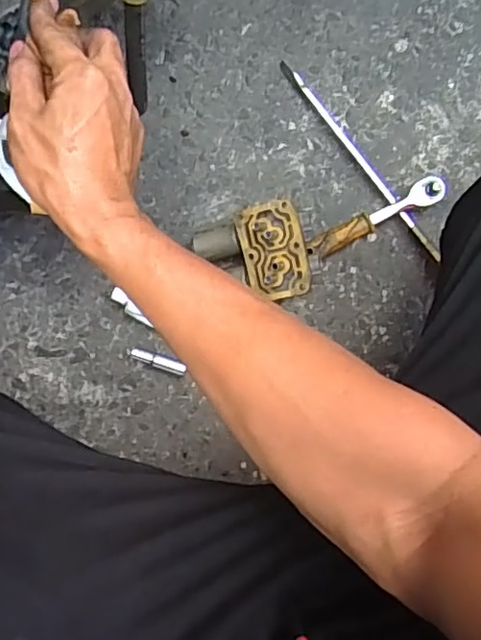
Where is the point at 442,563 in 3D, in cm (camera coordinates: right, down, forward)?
(8.7, 10.5, 25.8)

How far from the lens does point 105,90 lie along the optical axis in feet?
1.171

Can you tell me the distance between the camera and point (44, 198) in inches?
14.21

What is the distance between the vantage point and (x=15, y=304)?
2.240ft

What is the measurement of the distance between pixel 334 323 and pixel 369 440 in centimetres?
40.9

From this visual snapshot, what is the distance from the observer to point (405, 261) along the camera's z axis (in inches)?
27.29

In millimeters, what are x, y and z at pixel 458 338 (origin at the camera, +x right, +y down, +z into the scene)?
(156, 13, 426)

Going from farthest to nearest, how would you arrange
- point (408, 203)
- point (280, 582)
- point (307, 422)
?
point (408, 203), point (280, 582), point (307, 422)

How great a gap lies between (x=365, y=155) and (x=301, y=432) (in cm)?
46.3

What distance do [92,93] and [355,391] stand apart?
22.8 cm

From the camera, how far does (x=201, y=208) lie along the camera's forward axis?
0.688 m

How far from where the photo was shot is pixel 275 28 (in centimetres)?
68.2

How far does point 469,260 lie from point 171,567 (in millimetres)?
307

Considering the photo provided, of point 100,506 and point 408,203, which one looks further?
point 408,203

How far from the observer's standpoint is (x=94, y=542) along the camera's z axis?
402 millimetres

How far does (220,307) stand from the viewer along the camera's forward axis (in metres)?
0.334

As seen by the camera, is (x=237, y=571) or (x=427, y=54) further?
(x=427, y=54)

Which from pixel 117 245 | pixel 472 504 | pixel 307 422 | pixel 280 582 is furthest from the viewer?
pixel 280 582

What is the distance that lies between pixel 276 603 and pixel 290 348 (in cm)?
18.2

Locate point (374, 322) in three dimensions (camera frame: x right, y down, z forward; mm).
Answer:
(157, 3, 698)

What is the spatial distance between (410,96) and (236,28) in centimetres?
21.5

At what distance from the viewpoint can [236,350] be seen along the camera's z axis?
324mm

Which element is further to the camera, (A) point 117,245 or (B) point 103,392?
(B) point 103,392
